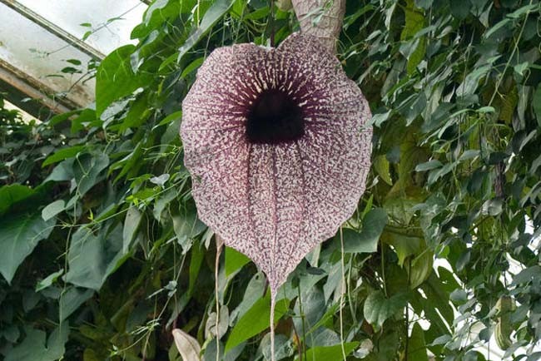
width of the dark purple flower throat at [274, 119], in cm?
Approximately 5.1 centimetres.

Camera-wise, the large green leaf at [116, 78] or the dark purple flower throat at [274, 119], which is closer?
The dark purple flower throat.

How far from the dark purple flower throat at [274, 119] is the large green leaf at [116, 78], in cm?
Approximately 83.6 centimetres.

